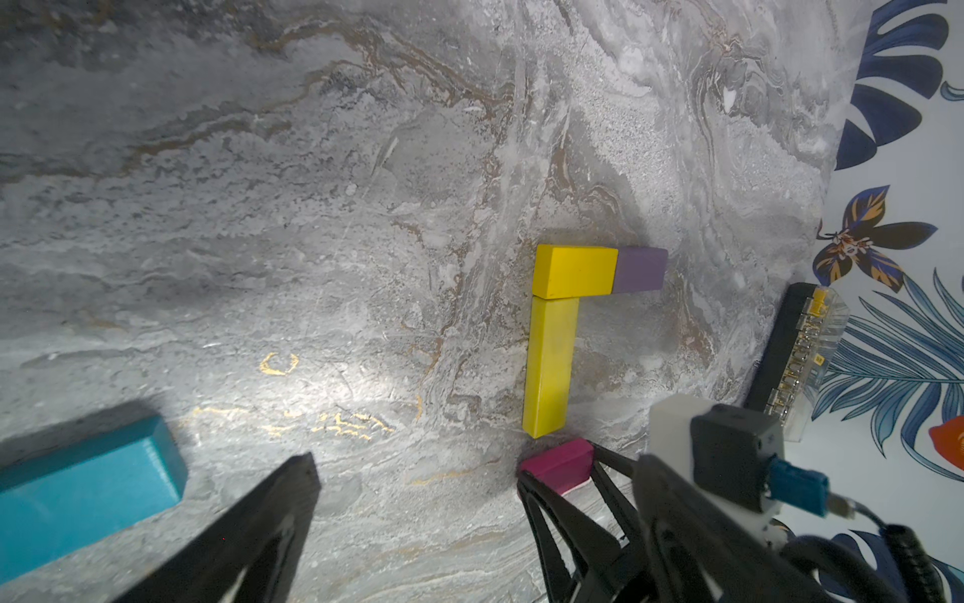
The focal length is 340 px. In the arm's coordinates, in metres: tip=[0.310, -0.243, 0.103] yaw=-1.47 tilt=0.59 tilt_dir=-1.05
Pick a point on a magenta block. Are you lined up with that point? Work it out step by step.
Magenta block: pixel (558, 464)
Going straight down, the gripper lands at: (380, 354)
Offset right in the image ≈ 0.116 m
Offset up in the image ≈ -0.100 m
Image right, in the arm's axes = (cos(yaw), sin(yaw)) = (cos(-1.47), sin(-1.47)) = (0.101, -0.995)
Image up, in the arm's axes = (-sin(yaw), cos(yaw)) = (0.995, 0.101)
Move = offset right × image right + offset up × image up = 0.116 × (0.101, -0.995) + (-0.100) × (0.995, 0.101) = (-0.088, -0.126) m
New position = tip + move = (0.310, -0.243) + (-0.088, -0.126) = (0.222, -0.369) m
Length of the move = √((-0.088)² + (-0.126)²) = 0.154 m
Lined up (within 0.02 m)? 0.154 ≥ 0.02, so no
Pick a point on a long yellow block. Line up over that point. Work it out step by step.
Long yellow block: pixel (550, 366)
Going straight down, the gripper lands at: (380, 354)
Offset right in the image ≈ 0.102 m
Offset up in the image ≈ -0.025 m
Image right, in the arm's axes = (cos(yaw), sin(yaw)) = (cos(-1.47), sin(-1.47)) = (0.101, -0.995)
Image up, in the arm's axes = (-sin(yaw), cos(yaw)) = (0.995, 0.101)
Move = offset right × image right + offset up × image up = 0.102 × (0.101, -0.995) + (-0.025) × (0.995, 0.101) = (-0.015, -0.104) m
New position = tip + move = (0.310, -0.243) + (-0.015, -0.104) = (0.295, -0.347) m
Length of the move = √((-0.015)² + (-0.104)²) = 0.105 m
Lined up before moving (within 0.02 m)? 0.105 ≥ 0.02, so no
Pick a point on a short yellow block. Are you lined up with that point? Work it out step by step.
Short yellow block: pixel (574, 271)
Going straight down, the gripper lands at: (380, 354)
Offset right in the image ≈ 0.117 m
Offset up in the image ≈ 0.031 m
Image right, in the arm's axes = (cos(yaw), sin(yaw)) = (cos(-1.47), sin(-1.47)) = (0.101, -0.995)
Image up, in the arm's axes = (-sin(yaw), cos(yaw)) = (0.995, 0.101)
Move = offset right × image right + offset up × image up = 0.117 × (0.101, -0.995) + 0.031 × (0.995, 0.101) = (0.043, -0.113) m
New position = tip + move = (0.310, -0.243) + (0.043, -0.113) = (0.353, -0.356) m
Length of the move = √(0.043² + (-0.113)²) = 0.121 m
Lined up (within 0.02 m)? 0.121 ≥ 0.02, so no
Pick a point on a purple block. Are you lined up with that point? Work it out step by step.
Purple block: pixel (641, 268)
Going straight down, the gripper lands at: (380, 354)
Offset right in the image ≈ 0.185 m
Offset up in the image ≈ 0.027 m
Image right, in the arm's axes = (cos(yaw), sin(yaw)) = (cos(-1.47), sin(-1.47)) = (0.101, -0.995)
Image up, in the arm's axes = (-sin(yaw), cos(yaw)) = (0.995, 0.101)
Move = offset right × image right + offset up × image up = 0.185 × (0.101, -0.995) + 0.027 × (0.995, 0.101) = (0.046, -0.181) m
New position = tip + move = (0.310, -0.243) + (0.046, -0.181) = (0.356, -0.424) m
Length of the move = √(0.046² + (-0.181)²) = 0.187 m
Lined up (within 0.02 m)? 0.187 ≥ 0.02, so no
